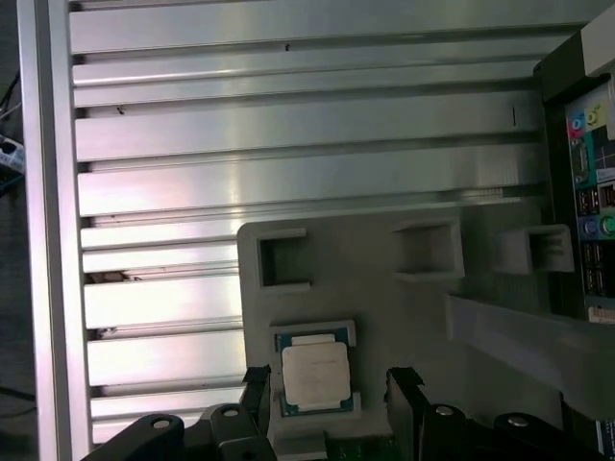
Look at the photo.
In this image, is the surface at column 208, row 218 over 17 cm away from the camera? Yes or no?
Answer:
yes
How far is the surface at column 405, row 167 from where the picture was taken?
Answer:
27.3 cm
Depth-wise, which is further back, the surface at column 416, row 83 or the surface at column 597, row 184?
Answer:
the surface at column 416, row 83
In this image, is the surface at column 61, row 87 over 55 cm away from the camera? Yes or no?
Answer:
no
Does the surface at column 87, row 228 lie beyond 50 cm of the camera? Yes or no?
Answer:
no
